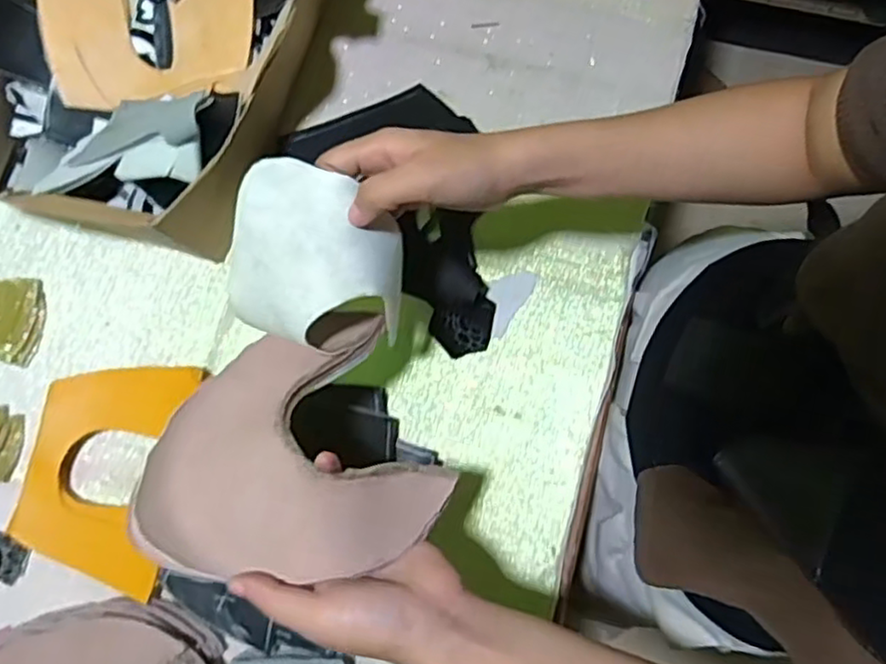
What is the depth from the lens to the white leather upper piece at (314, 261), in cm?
39.6
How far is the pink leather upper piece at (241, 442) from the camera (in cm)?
38.9
